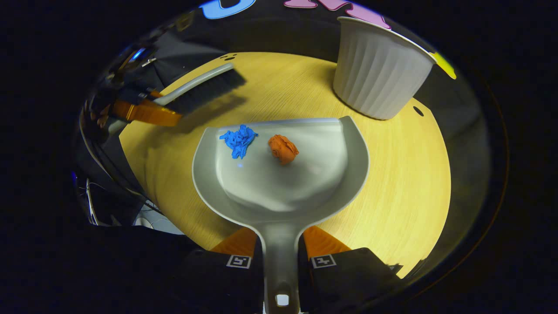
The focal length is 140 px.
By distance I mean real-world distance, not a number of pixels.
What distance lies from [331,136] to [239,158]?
134mm

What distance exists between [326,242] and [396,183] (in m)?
0.183

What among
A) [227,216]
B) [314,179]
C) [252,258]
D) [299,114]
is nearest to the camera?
[252,258]

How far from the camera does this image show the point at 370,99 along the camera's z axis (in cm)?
18.0

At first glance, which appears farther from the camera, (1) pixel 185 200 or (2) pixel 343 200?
(1) pixel 185 200

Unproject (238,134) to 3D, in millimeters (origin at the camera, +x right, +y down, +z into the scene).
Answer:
(-63, -46, 204)

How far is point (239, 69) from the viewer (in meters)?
0.333

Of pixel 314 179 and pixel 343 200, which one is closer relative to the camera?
pixel 343 200

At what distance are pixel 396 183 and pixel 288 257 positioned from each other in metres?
0.217

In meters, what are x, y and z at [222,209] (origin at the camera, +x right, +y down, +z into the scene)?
(-0.060, 0.057, 0.127)

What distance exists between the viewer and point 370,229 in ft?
0.488

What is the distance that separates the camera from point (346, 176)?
15.4cm

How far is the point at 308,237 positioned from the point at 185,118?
0.349m

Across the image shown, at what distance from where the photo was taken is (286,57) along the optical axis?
36.4 centimetres

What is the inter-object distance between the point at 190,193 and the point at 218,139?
11.0cm

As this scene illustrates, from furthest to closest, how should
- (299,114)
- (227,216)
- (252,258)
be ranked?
(299,114)
(227,216)
(252,258)

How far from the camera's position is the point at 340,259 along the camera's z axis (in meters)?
0.060

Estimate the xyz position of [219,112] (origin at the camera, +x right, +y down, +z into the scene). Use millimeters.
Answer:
(-126, -113, 255)

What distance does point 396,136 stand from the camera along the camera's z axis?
0.213 meters

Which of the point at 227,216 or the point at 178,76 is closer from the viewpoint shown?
the point at 227,216

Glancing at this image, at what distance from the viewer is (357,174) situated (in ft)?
0.452

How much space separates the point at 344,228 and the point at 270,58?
570 mm

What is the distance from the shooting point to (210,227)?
164mm
